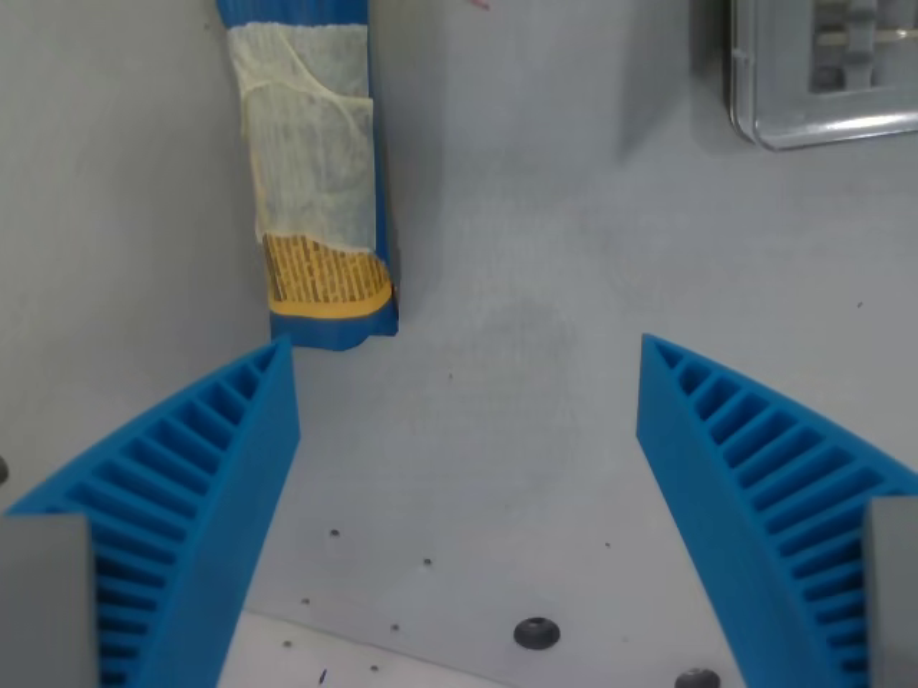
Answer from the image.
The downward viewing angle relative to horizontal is 61 degrees.
